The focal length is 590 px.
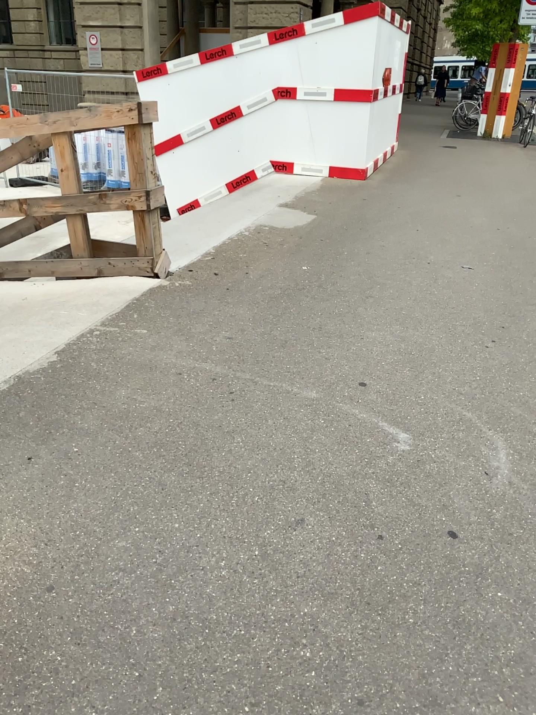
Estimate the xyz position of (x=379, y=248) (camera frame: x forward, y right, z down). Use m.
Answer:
(4.85, 0.91, -0.88)

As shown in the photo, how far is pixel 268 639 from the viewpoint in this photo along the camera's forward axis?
1556 millimetres

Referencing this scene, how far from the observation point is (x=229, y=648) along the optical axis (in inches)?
60.2

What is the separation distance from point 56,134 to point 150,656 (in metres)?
3.42

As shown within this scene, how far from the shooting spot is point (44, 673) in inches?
57.1

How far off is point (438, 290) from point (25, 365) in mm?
2687

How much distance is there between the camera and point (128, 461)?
2.23 metres

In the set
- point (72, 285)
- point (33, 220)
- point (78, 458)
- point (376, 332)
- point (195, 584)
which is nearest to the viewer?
point (195, 584)

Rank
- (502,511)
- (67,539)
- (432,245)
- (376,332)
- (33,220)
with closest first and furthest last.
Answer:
(67,539) < (502,511) < (376,332) < (33,220) < (432,245)

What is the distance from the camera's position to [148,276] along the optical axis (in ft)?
13.5

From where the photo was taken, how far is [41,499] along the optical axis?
2.01 metres

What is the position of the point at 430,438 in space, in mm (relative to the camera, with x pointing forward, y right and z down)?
(2443, 664, 343)

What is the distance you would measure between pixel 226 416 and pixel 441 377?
112cm

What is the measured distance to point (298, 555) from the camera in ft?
6.01

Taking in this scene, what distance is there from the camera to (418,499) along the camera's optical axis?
210cm

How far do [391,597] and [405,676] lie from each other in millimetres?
242

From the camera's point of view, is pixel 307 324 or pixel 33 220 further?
pixel 33 220

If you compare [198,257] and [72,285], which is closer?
[72,285]

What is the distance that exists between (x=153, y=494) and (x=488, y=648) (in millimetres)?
1141

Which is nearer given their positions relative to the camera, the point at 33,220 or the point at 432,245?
the point at 33,220

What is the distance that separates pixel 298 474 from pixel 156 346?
126 centimetres

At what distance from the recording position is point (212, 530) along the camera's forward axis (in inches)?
75.4

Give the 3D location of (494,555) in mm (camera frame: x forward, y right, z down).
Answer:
(1871, 712, 634)
